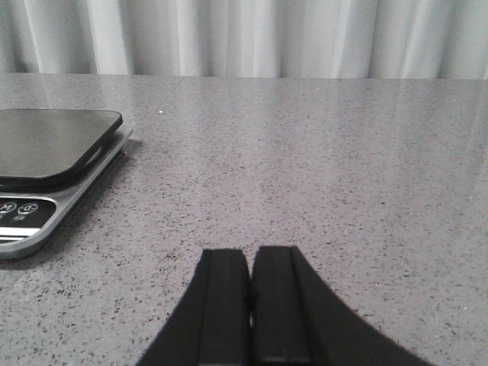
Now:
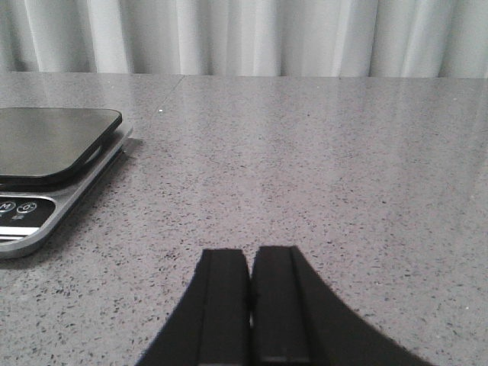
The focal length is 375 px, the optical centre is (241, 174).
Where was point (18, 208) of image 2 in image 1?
[19, 209]
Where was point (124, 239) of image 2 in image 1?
[125, 240]
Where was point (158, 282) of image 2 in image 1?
[158, 282]
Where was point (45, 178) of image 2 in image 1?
[46, 179]
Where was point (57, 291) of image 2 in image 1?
[58, 291]
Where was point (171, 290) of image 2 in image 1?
[171, 290]
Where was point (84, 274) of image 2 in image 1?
[84, 275]
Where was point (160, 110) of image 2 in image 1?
[160, 111]
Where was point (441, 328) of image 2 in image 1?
[440, 328]
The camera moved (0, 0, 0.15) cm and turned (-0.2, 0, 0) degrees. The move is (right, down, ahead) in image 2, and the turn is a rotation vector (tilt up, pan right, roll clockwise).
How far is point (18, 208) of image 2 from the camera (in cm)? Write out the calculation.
In image 1: (19, 209)
Lens distortion: small
With the camera's turn undone = (19, 209) rotated by (0.2, 0, 0) degrees = (19, 208)
Parallax in x = 19 − 18 = 1 px, too small to triangulate
Depth ≈ 24.8 cm
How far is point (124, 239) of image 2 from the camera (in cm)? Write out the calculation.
In image 1: (125, 240)
Lens distortion: small
With the camera's turn undone = (125, 240) rotated by (0.2, 0, 0) degrees = (125, 239)
Parallax in x = 125 − 124 = 1 px, too small to triangulate
Depth ≈ 25.4 cm
